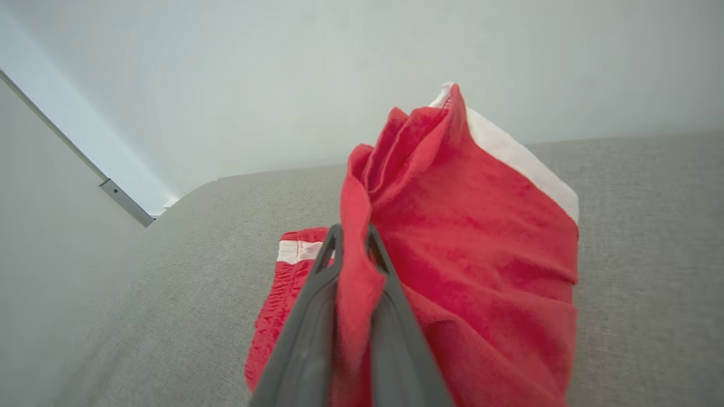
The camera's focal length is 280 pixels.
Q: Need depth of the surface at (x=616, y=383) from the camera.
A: approximately 12 cm
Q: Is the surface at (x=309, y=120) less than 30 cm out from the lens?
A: no
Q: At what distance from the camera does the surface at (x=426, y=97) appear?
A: approximately 46 cm
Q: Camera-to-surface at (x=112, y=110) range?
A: approximately 84 cm
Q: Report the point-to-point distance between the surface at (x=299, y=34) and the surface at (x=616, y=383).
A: approximately 58 cm
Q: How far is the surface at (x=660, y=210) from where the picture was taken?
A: approximately 18 cm
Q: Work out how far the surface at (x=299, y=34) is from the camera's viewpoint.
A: approximately 47 cm
